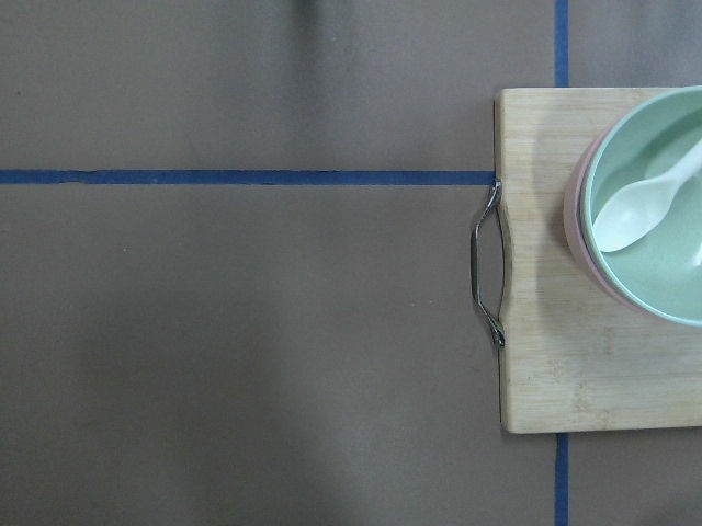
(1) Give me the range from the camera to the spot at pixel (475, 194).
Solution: I'd estimate 363 mm.
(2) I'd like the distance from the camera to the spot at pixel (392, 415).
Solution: Depth: 360 mm.
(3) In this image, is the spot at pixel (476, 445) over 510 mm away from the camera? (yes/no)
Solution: no
